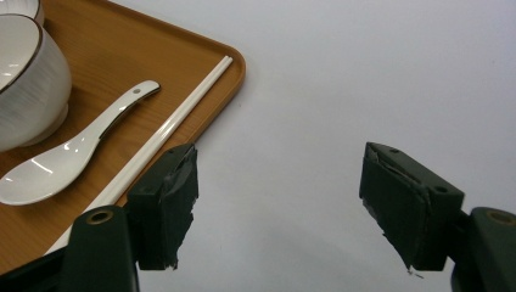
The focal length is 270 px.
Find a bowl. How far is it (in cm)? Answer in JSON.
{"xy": [34, 69], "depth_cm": 17.6}
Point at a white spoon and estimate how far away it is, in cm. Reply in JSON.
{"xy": [37, 179], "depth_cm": 18.4}
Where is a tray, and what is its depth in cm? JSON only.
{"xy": [124, 49], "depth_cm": 27.3}
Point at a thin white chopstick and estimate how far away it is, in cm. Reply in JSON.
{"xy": [108, 197], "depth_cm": 18.4}
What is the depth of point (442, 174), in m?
0.171
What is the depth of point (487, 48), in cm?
21.8
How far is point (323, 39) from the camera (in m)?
0.248
